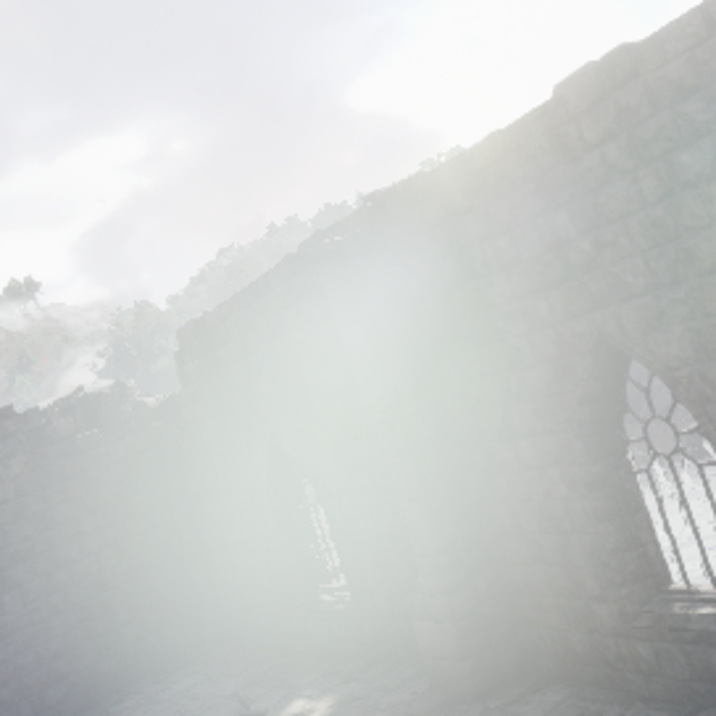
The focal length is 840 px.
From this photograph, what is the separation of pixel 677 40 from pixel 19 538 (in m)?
16.6

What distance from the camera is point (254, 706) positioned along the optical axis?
623 inches

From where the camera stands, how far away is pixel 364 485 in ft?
47.2

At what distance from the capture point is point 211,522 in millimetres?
19737

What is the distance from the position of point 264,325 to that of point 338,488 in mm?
3160

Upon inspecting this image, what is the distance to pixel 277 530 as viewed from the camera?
1720cm

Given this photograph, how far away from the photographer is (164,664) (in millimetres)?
20220

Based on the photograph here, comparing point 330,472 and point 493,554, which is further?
point 330,472

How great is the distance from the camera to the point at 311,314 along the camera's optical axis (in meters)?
14.3

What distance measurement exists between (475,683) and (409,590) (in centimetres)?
229

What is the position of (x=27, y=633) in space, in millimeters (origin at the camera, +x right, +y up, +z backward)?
(-6638, -5377, -18916)

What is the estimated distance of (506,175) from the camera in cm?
998

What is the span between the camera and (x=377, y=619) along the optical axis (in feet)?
49.7

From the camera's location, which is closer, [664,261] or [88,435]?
[664,261]

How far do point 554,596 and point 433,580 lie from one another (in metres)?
1.79

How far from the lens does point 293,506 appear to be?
1713 centimetres

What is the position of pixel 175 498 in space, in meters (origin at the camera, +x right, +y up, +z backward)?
(-4.11, -3.04, -20.48)

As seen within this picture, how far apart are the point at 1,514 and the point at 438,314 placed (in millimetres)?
11700

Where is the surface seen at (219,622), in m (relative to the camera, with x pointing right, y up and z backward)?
(-3.01, -5.71, -20.48)

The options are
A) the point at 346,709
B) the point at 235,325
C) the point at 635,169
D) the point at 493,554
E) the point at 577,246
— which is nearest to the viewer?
the point at 635,169

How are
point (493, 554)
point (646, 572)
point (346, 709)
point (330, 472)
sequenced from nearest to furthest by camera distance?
point (646, 572)
point (493, 554)
point (346, 709)
point (330, 472)

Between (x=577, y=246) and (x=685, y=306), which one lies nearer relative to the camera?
(x=685, y=306)

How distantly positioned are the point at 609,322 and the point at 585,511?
98.3 inches
